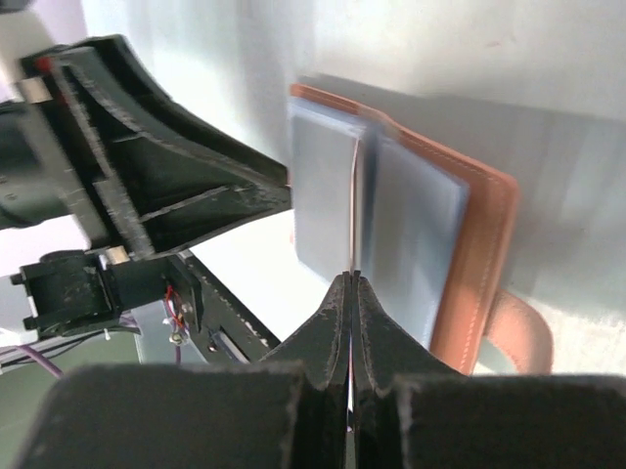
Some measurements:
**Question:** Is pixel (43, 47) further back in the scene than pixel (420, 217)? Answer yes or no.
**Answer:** yes

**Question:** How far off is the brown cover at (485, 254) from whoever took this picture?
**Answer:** 15.0 cm

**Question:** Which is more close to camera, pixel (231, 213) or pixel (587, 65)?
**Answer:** pixel (587, 65)

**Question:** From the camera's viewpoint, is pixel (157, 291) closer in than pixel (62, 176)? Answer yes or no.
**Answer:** no

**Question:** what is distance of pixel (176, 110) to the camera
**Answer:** 23.9 cm

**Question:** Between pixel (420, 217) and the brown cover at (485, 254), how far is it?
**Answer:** 2.9 cm

